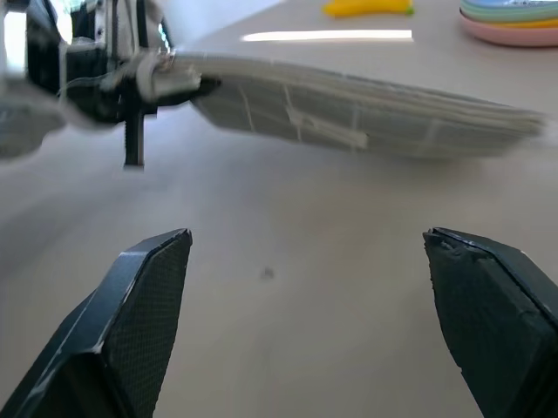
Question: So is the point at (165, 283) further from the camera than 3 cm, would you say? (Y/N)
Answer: Y

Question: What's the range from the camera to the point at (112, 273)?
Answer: 6.9 cm

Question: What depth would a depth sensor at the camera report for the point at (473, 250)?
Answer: 7.5 cm

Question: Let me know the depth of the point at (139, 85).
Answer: 21.4 cm

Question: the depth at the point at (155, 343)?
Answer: 7.3 cm

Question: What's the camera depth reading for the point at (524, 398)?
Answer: 6.0 cm

